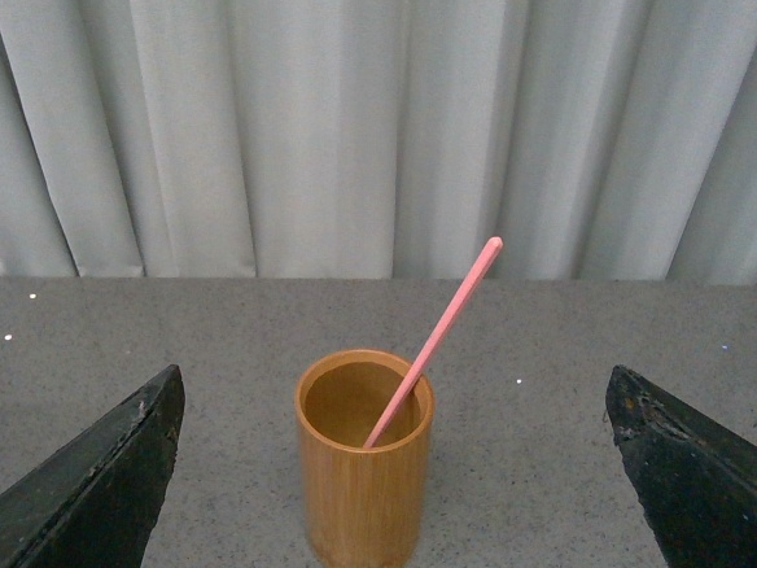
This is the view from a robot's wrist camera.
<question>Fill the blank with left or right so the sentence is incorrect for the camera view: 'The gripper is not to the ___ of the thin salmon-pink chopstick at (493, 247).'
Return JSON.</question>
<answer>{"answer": "left"}</answer>
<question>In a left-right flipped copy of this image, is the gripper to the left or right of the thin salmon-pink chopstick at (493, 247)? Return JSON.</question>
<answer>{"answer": "right"}</answer>
